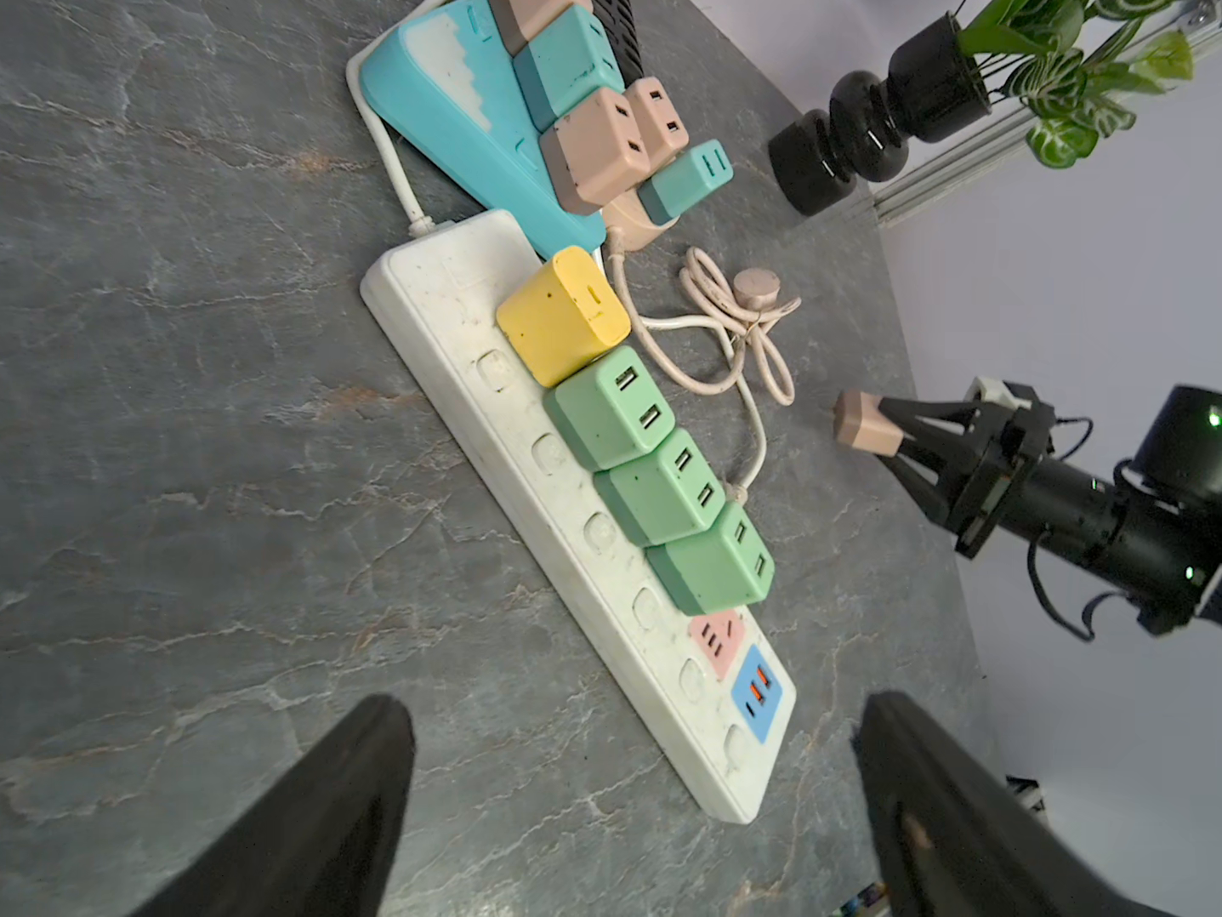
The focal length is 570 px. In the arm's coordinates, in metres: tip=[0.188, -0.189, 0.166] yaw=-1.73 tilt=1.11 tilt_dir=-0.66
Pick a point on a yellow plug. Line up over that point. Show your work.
Yellow plug: pixel (564, 319)
Where the gripper would land: (315, 704)
Gap right in the picture ≈ 0.046 m
Gap up in the picture ≈ 0.133 m
Picture right, in the arm's axes = (cos(yaw), sin(yaw)) = (cos(-1.73), sin(-1.73)) = (-0.159, -0.987)
Picture up, in the arm's axes = (-sin(yaw), cos(yaw)) = (0.987, -0.159)
Move = gap right * picture right + gap up * picture up = 0.046 * (-0.159, -0.987) + 0.133 * (0.987, -0.159) = (0.124, -0.067) m
Target = tip + move = (0.188, -0.189) + (0.124, -0.067) = (0.312, -0.256) m
Distance to move = sqrt(0.124^2 + (-0.067)^2) = 0.141 m
Already lined up (within 0.02 m)? 0.141 >= 0.02, so no
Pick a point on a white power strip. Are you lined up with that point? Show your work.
White power strip: pixel (440, 284)
Where the gripper would land: (315, 704)
Gap right in the picture ≈ 0.007 m
Gap up in the picture ≈ 0.149 m
Picture right, in the arm's axes = (cos(yaw), sin(yaw)) = (cos(-1.73), sin(-1.73)) = (-0.159, -0.987)
Picture up, in the arm's axes = (-sin(yaw), cos(yaw)) = (0.987, -0.159)
Move = gap right * picture right + gap up * picture up = 0.007 * (-0.159, -0.987) + 0.149 * (0.987, -0.159) = (0.146, -0.031) m
Target = tip + move = (0.188, -0.189) + (0.146, -0.031) = (0.334, -0.220) m
Distance to move = sqrt(0.146^2 + (-0.031)^2) = 0.149 m
Lined up (within 0.02 m)? 0.149 >= 0.02, so no
